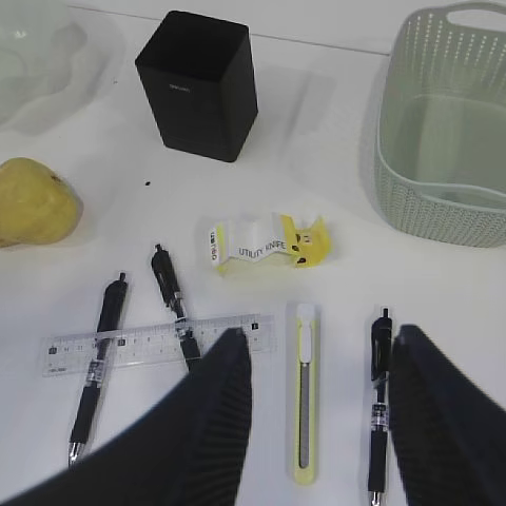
1. Check whether the green basket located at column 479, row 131 sits less than 20 centimeters away from the jaw tips. Return JSON.
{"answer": false}
